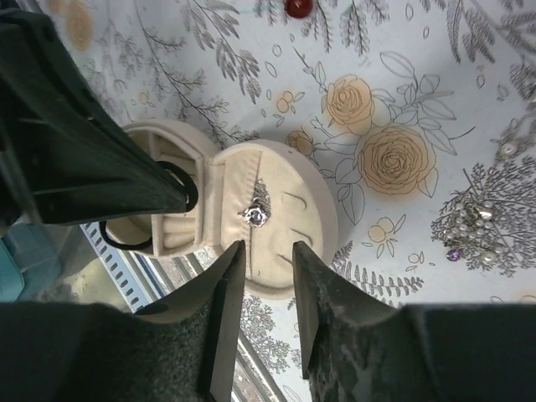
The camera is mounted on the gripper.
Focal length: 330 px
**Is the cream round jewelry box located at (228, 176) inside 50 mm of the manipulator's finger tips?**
No.

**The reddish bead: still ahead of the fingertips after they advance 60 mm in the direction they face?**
Yes.

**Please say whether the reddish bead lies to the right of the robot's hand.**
Yes.

